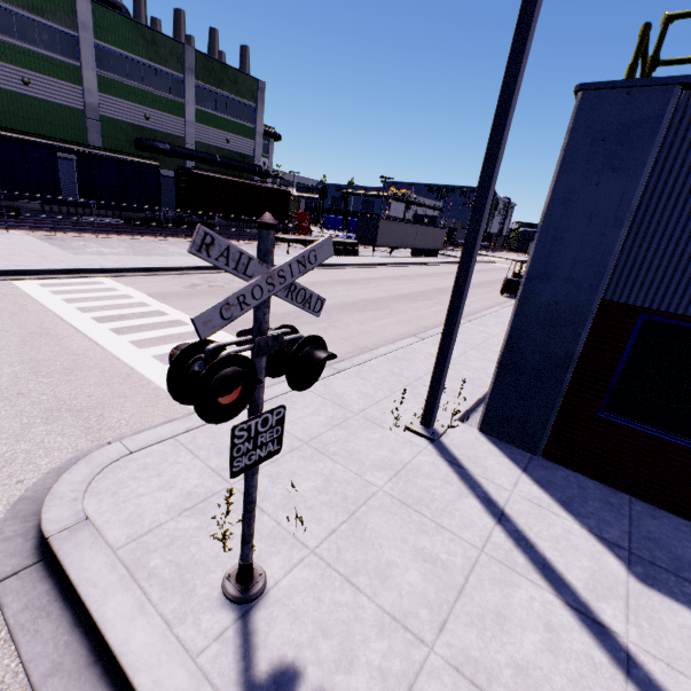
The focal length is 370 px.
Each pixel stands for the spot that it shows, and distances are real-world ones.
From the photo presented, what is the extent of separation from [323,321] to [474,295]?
43.9 feet

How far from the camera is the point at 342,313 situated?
13549 millimetres

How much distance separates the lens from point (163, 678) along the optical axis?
2.38m

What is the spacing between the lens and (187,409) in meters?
6.01

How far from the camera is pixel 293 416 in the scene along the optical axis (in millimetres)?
5773

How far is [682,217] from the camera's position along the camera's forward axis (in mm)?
4432

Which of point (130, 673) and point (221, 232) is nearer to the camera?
point (130, 673)

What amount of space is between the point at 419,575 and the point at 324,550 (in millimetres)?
922

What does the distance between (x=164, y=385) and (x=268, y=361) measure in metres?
4.89

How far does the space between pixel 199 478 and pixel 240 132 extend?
41.9 m

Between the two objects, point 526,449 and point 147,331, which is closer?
point 526,449

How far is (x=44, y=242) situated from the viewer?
690 inches

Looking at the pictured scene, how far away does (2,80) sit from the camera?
23.5 m

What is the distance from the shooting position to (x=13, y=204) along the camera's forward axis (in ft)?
72.2

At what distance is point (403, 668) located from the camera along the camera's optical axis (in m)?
2.68

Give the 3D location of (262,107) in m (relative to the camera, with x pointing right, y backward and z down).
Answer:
(-8.70, -38.68, -25.02)

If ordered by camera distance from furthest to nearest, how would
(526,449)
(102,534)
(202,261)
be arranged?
(202,261)
(526,449)
(102,534)

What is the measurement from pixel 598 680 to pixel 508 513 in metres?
1.67

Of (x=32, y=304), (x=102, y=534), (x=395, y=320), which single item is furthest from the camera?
(x=395, y=320)

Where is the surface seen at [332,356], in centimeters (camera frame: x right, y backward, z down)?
(-9, -260, 8)

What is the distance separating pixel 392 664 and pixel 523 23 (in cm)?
636

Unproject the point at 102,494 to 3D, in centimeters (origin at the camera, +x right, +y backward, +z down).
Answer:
(-255, -377, 156)

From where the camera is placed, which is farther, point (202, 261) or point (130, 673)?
point (202, 261)
